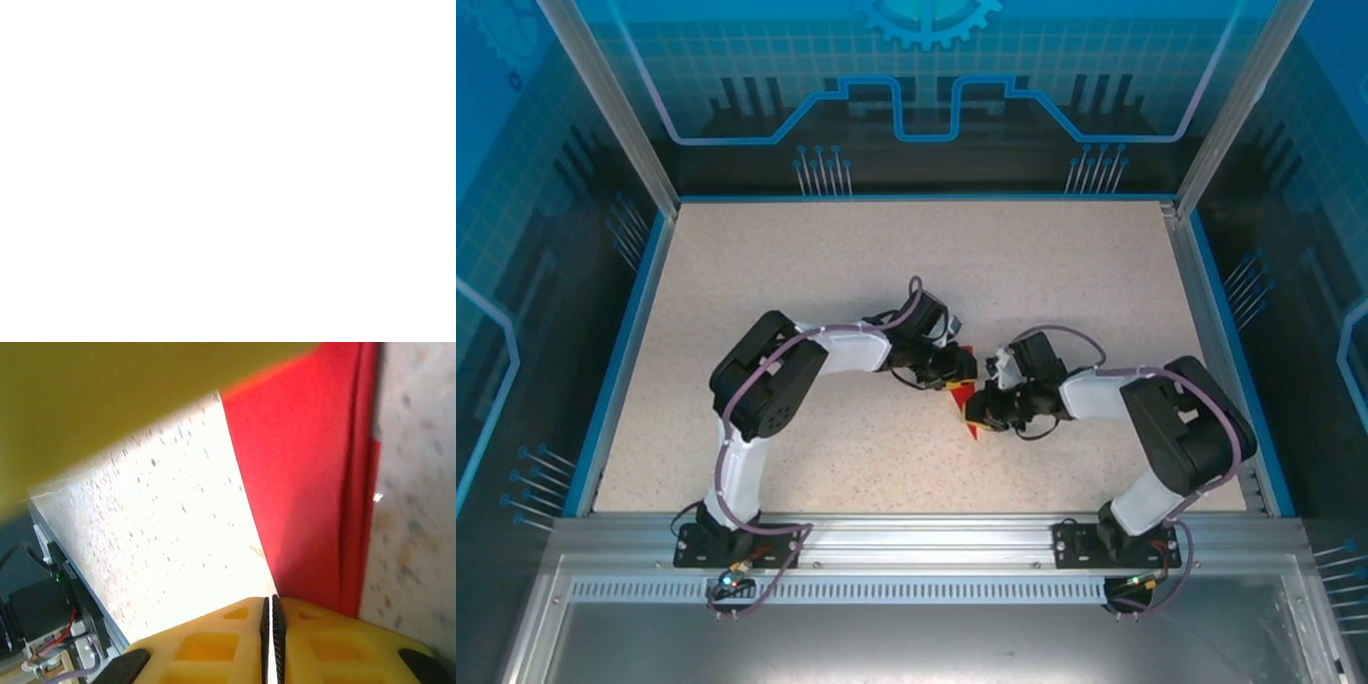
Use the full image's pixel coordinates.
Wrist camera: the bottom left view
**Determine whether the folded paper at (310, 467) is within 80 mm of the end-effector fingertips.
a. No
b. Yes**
b

